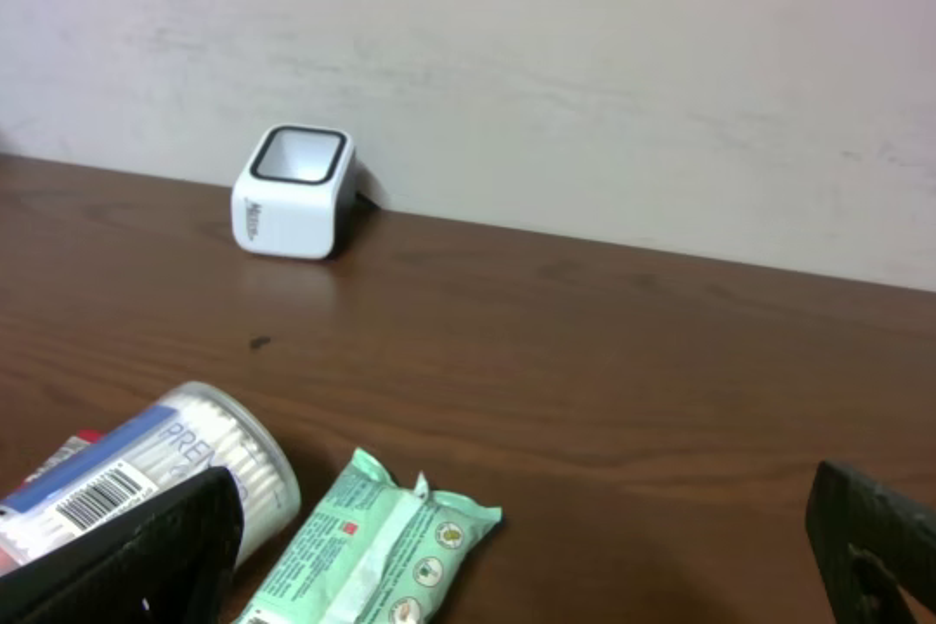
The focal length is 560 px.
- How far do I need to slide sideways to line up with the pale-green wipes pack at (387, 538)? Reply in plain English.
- Compared with the fingertips, the pale-green wipes pack at (387, 538) sits off to the side by 55 millimeters to the left.
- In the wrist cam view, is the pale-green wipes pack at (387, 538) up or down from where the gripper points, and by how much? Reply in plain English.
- To line the gripper up with the pale-green wipes pack at (387, 538) in its own frame, it must move 116 millimeters down.
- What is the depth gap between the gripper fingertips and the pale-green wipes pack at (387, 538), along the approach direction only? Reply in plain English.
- Counting only the direction the gripper points, the pale-green wipes pack at (387, 538) is ahead of the jaw tips by 104 millimeters.
